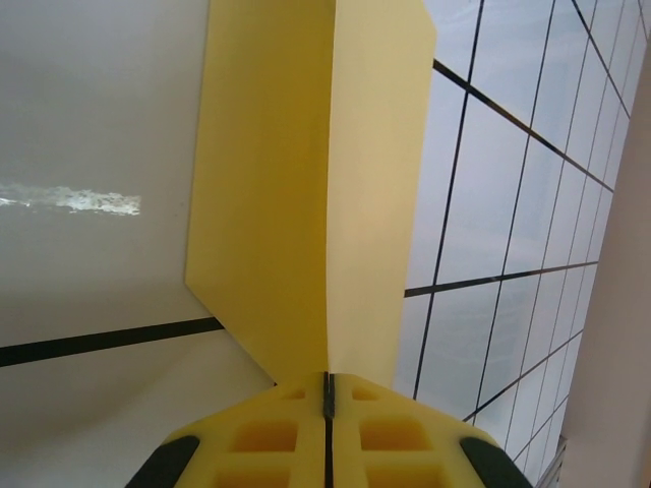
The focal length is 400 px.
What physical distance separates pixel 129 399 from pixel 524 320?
329 mm

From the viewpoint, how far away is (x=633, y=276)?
603mm

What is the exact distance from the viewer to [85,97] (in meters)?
0.079

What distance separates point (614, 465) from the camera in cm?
62.5

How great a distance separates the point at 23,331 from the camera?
3.11 inches

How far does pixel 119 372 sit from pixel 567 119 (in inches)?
14.32

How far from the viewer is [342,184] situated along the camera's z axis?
0.444ft

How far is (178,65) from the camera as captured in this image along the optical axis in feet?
0.300

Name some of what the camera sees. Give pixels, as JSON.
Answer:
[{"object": "paper", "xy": [295, 183]}]

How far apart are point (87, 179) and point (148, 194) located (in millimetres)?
13

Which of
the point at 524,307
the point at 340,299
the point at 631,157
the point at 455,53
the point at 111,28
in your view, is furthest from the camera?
the point at 631,157

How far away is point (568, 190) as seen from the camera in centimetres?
36.8

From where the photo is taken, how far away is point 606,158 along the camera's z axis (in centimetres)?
47.6

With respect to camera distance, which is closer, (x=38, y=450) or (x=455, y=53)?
(x=38, y=450)

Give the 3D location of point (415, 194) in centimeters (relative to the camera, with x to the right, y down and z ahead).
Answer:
(4.0, -2.2, 17.4)

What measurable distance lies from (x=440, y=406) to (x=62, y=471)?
204mm

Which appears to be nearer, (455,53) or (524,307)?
(455,53)

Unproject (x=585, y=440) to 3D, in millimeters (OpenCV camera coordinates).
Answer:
(427, 317, 649)
